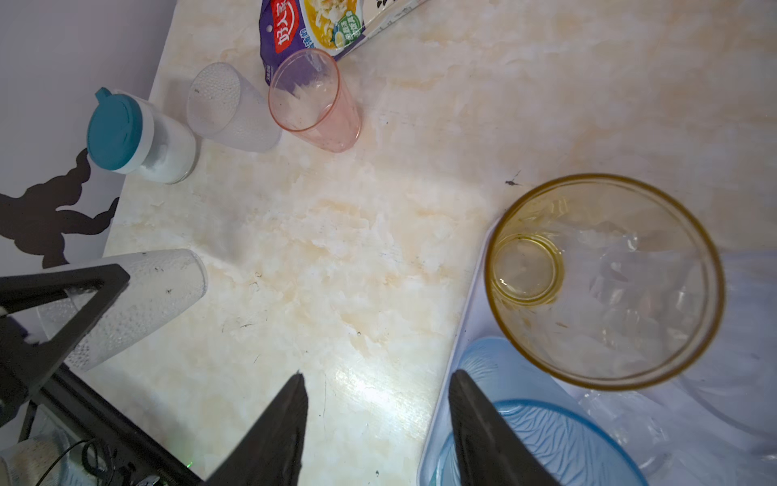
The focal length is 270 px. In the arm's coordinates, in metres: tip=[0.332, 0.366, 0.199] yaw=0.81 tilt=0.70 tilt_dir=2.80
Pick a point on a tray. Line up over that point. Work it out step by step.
Tray: pixel (478, 325)
Spot straight below the gripper: (435, 316)
Offset right in the image ≈ 0.039 m
Offset up in the image ≈ -0.006 m
Image right, in the arm's axes = (cos(yaw), sin(yaw)) = (cos(0.81), sin(0.81)) = (0.689, 0.724)
Image up, in the arm's axes = (-sin(yaw), cos(yaw)) = (-0.724, 0.689)
Move = offset right · image right + offset up · image up = 0.039 · (0.689, 0.724) + (-0.006) · (-0.724, 0.689) = (0.031, 0.024) m
Target = tip + move = (0.332, 0.366) + (0.031, 0.024) = (0.363, 0.390) m
Length of the move = √(0.031² + 0.024²) = 0.039 m
Already lined up (within 0.02 m)? 0.039 ≥ 0.02, so no
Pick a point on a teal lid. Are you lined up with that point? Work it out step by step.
Teal lid: pixel (114, 130)
Spot straight below the gripper: (435, 316)
Offset right in the image ≈ -0.343 m
Offset up in the image ≈ 0.192 m
Image right, in the arm's axes = (cos(yaw), sin(yaw)) = (cos(0.81), sin(0.81)) = (0.689, 0.724)
Image up, in the arm's axes = (-sin(yaw), cos(yaw)) = (-0.724, 0.689)
Move = offset right · image right + offset up · image up = -0.343 · (0.689, 0.724) + 0.192 · (-0.724, 0.689) = (-0.375, -0.116) m
Target = tip + move = (0.332, 0.366) + (-0.375, -0.116) = (-0.043, 0.250) m
Length of the move = √((-0.375)² + (-0.116)²) = 0.393 m
Lined up (within 0.02 m)? 0.393 ≥ 0.02, so no
